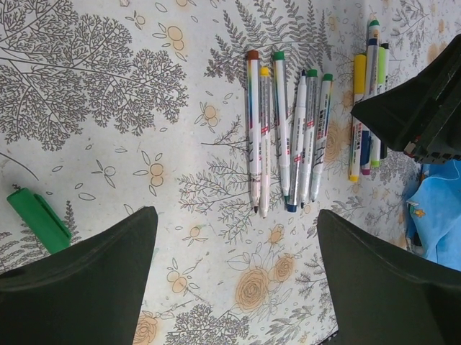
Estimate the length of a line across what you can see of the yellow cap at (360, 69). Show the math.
Real size ≈ 4.2 cm
Endpoints: (360, 54), (360, 93)
Apparent size = 93 − 54 = 39 px
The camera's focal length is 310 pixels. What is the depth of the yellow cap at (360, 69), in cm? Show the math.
Distance from the camera = focal length × real size / apparent size = 310 × 4.2 / 39 = 33.4 cm
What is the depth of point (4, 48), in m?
0.159
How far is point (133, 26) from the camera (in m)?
0.197
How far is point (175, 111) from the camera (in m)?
0.221
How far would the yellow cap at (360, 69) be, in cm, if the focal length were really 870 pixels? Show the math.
Distance from the camera = focal length × real size / apparent size = 870 × 4.2 / 39 = 93.7 cm
